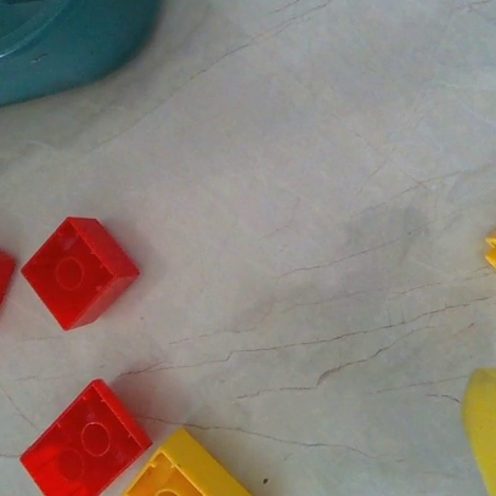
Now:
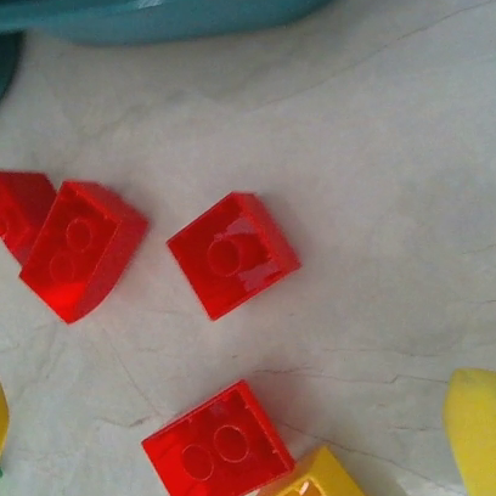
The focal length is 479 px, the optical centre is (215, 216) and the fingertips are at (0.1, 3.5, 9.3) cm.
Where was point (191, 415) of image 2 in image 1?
[59, 420]
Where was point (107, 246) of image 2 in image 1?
out of view
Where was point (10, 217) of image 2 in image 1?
out of view
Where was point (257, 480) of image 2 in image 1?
[119, 467]
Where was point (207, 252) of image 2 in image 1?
[55, 272]
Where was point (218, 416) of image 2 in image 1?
[82, 416]
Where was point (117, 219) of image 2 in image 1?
out of view
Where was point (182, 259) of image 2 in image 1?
[35, 282]
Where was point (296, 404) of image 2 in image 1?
[156, 397]
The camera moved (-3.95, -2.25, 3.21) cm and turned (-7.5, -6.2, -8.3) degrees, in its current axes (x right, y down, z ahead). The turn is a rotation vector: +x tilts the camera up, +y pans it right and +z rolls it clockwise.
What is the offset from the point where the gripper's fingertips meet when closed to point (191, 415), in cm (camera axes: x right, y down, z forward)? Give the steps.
Match in image 1: (59, 420)
Lens distortion: small
Corrected for the turn = (59, 420) rotated by (7.5, 6.2, 8.3) degrees = (98, 326)
Parallax in x = 98 − 191 = -93 px
Pixels from centre = 98 − 215 = -117 px
Depth = (focal length × move right − pixels from centre × move ahead) ÷ parallax = (479 × (-3.95) − (-117) × 3.21) ÷ (-93) = (-1892.05 − (-375.57)) ÷ (-93) = -1516.48 ÷ (-93) = 16.3 cm
Right of the camera = (x − centre x) × depth ÷ focal length = (191 − 215) × 16.3 ÷ 479 = -0.8 cm
Down from the camera = (y − centre y) × depth ÷ focal length = (415 − 216) × 16.3 ÷ 479 = 6.8 cm
From the fingertips = (right, down, depth) − fingertips = (-0.8, 6.8, 16.3) − (0.1, 3.5, 9.3) = (-0.9, 3.3, 7.0) cm
Would the fingertips close on that exact spot? no
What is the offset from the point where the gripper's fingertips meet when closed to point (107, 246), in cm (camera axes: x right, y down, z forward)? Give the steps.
Match in image 1: out of view, so can't triangulate
Estimated depth ≈ 17.4 cm
Right of the camera = (x − centre x) × depth ÷ focal length = (107 − 215) × 17.4 ÷ 479 = -3.9 cm
Down from the camera = (y − centre y) × depth ÷ focal length = (246 − 216) × 17.4 ÷ 479 = 1.1 cm
From the fingertips = (right, down, depth) − fingertips = (-3.9, 1.1, 17.4) − (0.1, 3.5, 9.3) = (-4.0, -2.4, 8.1) cm
Would the fingertips close on that exact spot? no
